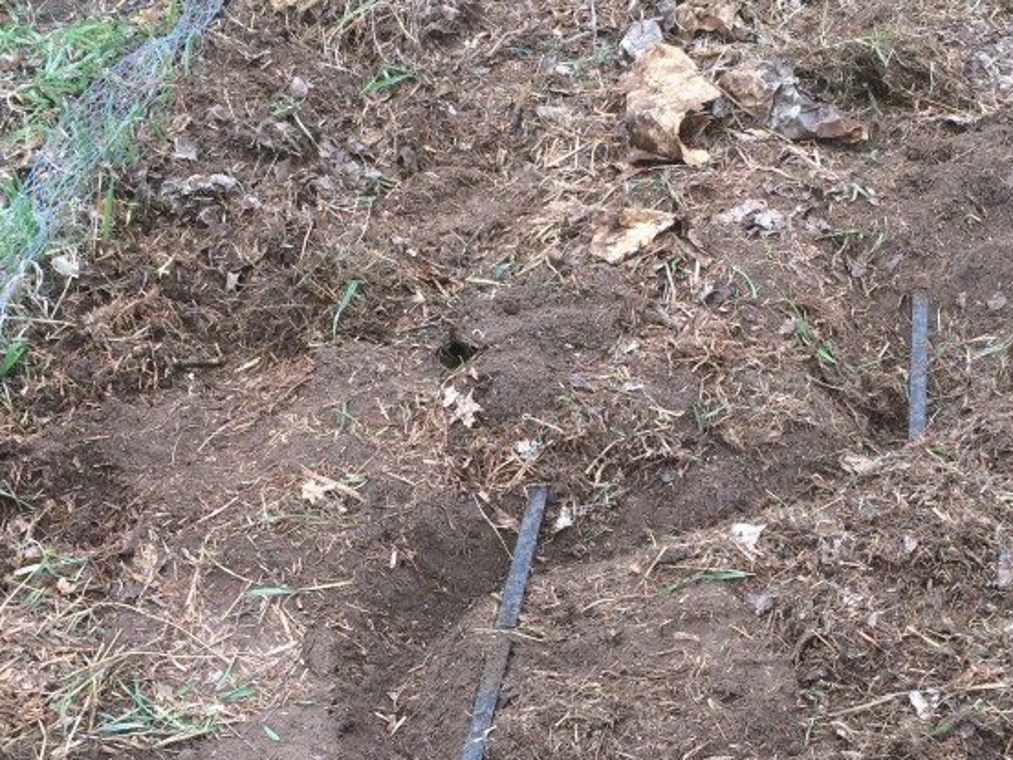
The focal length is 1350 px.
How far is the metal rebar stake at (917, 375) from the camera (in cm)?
322.5
